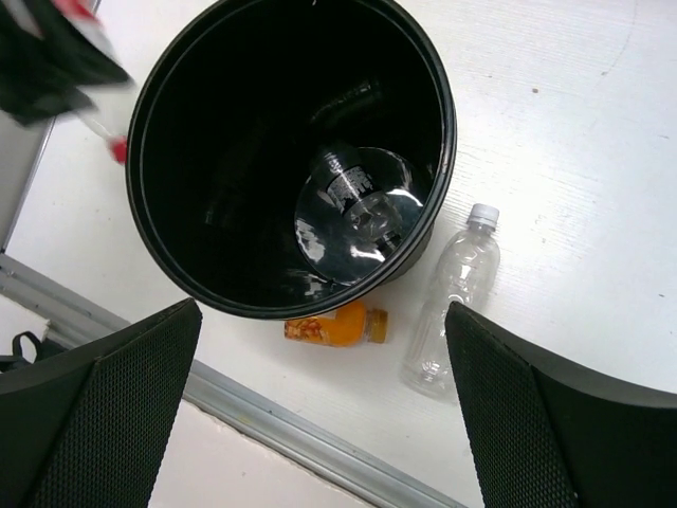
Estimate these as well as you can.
Relative to the camera, pixel (x=549, y=196) sits at a depth of 0.47 meters.
The range from the camera to pixel (x=615, y=167) is 0.46 meters.
Between pixel (x=572, y=308) and pixel (x=248, y=138), the distance is 0.39 meters.
As the crow flies, pixel (x=615, y=167) to pixel (x=397, y=289) is 0.28 meters.
The range from the camera to pixel (x=371, y=368) is 0.51 meters.
Comparing pixel (x=554, y=134) and pixel (x=248, y=138), the smaller distance from the camera belongs to pixel (x=248, y=138).
